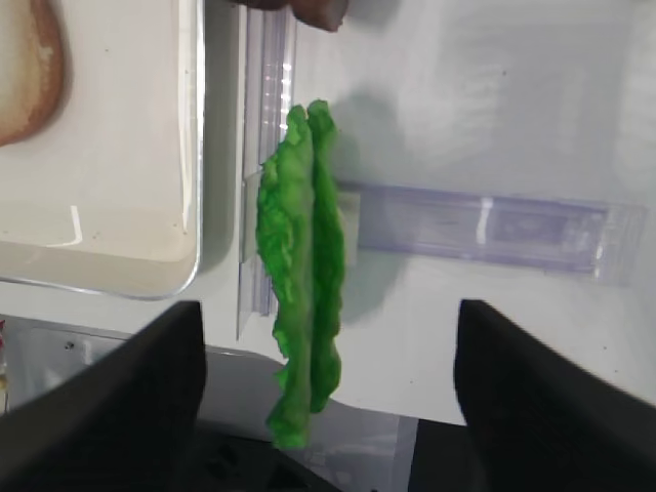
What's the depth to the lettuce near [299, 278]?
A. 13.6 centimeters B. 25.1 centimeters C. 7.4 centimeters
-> A. 13.6 centimeters
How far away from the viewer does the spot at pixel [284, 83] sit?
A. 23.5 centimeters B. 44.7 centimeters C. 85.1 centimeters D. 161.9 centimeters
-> A. 23.5 centimeters
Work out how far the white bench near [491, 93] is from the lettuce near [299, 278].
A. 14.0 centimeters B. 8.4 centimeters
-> A. 14.0 centimeters
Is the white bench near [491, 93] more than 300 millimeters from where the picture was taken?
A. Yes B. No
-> B. No
